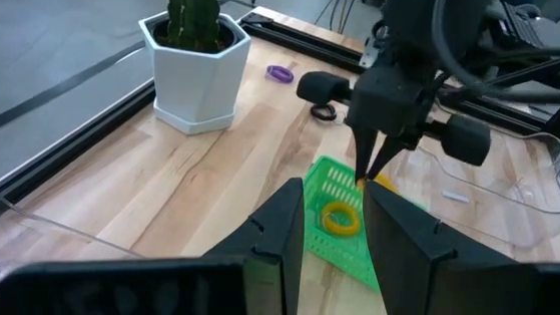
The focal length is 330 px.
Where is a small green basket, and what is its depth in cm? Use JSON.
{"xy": [329, 186], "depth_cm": 45.9}
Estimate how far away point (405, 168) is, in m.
0.551
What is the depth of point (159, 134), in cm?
48.3
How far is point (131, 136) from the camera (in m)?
0.469
